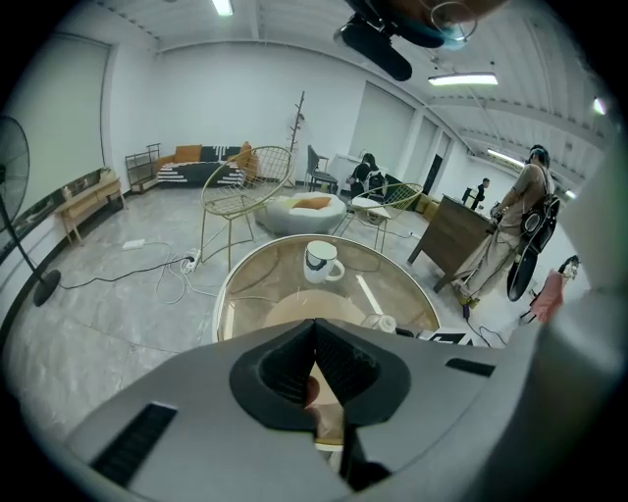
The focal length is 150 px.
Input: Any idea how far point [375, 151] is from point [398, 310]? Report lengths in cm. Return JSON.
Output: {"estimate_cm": 370}
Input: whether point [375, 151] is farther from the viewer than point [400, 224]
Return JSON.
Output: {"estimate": true}
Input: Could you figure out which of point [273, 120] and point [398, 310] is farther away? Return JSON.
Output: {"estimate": "point [273, 120]"}
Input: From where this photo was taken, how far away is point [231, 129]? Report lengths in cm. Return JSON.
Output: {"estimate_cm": 203}
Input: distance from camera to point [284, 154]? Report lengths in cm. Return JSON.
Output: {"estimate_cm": 243}
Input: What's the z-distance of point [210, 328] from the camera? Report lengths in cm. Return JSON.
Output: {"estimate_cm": 59}
